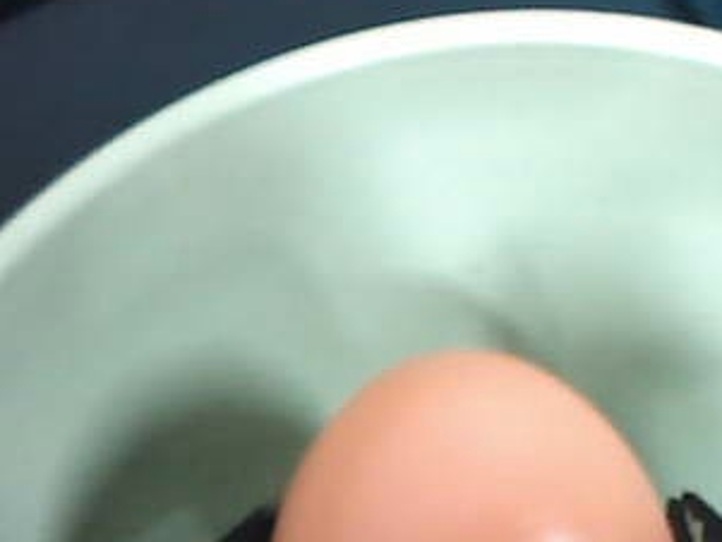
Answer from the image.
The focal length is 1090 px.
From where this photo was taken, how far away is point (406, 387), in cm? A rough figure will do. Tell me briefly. From the viewpoint of this photo, point (406, 387) is 11 centimeters away.
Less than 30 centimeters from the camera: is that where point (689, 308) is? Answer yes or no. Yes
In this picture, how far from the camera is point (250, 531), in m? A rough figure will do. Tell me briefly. Measured from the camera, point (250, 531) is 0.12 meters away.
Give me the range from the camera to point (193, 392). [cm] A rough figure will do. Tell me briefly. The range from the camera to point (193, 392) is 14 centimeters.
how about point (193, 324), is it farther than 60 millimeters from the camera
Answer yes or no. Yes
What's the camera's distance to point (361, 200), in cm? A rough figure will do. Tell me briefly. Point (361, 200) appears at a camera distance of 13 centimeters.
